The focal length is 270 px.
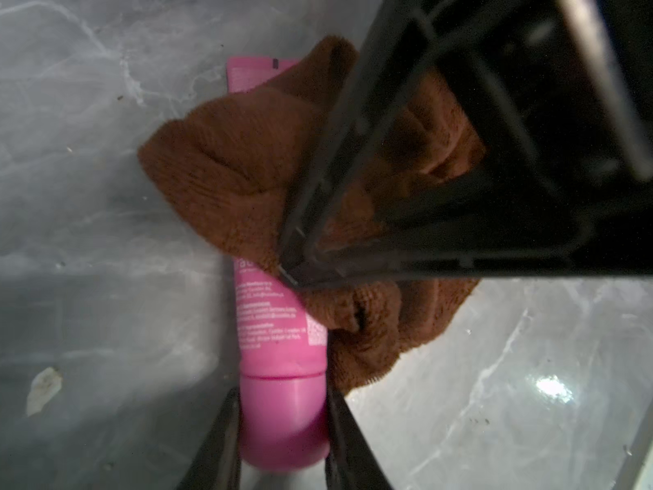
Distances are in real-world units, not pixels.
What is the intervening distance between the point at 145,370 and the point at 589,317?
216 mm

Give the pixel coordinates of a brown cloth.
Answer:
(233, 169)

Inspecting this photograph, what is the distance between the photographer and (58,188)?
0.294 ft

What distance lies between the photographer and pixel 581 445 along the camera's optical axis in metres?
0.145

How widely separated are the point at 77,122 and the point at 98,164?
0.019 metres

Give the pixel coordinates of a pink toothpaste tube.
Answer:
[278,335]

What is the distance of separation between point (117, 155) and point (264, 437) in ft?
0.359

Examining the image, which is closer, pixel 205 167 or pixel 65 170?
pixel 205 167

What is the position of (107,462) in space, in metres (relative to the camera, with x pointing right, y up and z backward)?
(-0.071, -0.066, -0.079)

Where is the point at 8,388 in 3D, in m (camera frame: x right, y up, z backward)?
(-0.101, -0.043, -0.074)

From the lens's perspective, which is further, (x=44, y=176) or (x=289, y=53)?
(x=289, y=53)

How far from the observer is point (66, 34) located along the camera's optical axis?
101 mm

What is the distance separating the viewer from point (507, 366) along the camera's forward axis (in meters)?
0.140

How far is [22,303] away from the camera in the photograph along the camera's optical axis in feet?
0.260

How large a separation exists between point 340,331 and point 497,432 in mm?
94

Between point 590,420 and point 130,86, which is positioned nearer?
point 130,86

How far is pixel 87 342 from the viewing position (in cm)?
8.4

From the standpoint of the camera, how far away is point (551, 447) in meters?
0.139

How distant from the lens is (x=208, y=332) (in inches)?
3.84
